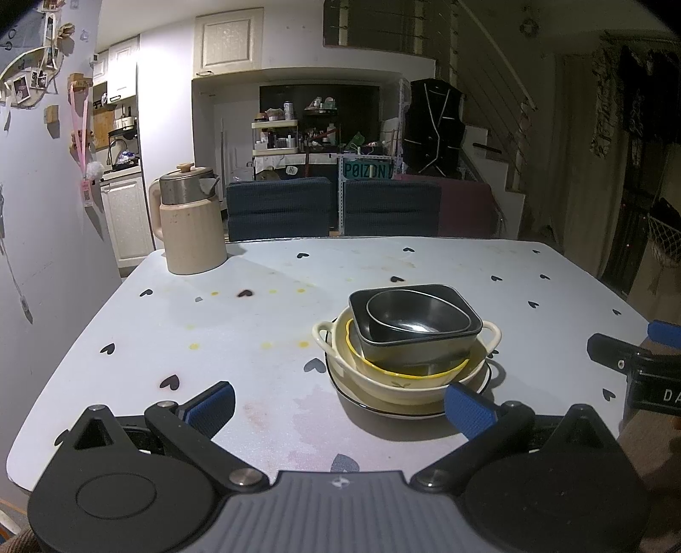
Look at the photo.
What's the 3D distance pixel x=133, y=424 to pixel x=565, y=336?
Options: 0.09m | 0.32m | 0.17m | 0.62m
0.62m

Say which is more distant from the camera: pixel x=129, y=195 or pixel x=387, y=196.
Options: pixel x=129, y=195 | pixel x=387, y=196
pixel x=129, y=195

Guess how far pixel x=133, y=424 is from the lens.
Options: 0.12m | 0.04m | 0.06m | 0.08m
0.08m

